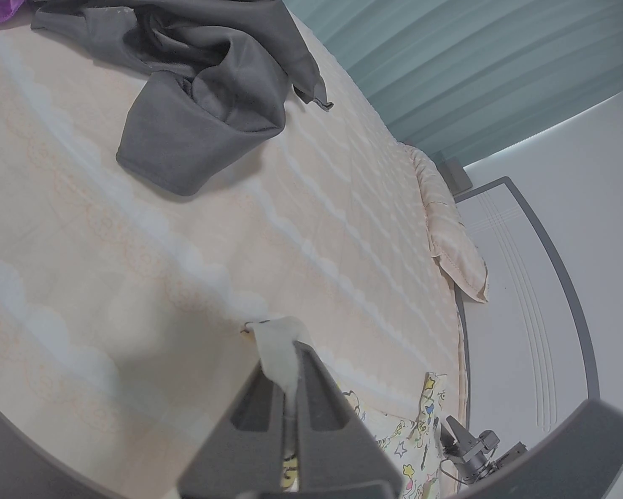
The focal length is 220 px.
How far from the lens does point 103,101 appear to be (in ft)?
0.281

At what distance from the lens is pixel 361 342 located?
222mm

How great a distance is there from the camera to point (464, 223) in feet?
3.225

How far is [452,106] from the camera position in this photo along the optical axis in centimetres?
100.9

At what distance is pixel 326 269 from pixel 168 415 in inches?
6.57

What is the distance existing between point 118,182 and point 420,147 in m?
1.580

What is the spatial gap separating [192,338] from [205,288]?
2.9cm

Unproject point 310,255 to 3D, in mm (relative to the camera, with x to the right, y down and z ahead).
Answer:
(-1, 5, 199)

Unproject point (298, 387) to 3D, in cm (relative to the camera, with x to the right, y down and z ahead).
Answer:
(-0.4, 4.6, 6.7)

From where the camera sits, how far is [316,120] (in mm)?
312

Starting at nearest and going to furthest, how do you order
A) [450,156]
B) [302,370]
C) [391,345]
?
[302,370] → [391,345] → [450,156]

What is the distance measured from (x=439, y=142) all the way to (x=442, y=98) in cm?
29.5

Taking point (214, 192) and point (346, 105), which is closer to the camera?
point (214, 192)

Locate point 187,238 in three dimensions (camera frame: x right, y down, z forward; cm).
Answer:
(-7.3, -0.6, 11.7)

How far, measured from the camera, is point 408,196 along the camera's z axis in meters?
0.624

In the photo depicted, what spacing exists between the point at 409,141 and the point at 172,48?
4.848ft

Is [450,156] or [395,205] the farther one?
[450,156]

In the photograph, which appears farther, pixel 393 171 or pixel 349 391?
pixel 393 171

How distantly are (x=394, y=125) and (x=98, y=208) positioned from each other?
1.482 m

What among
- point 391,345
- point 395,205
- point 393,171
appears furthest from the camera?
point 393,171

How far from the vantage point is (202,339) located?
10.6 cm

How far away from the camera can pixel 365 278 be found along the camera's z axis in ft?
0.870

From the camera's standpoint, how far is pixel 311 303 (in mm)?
182
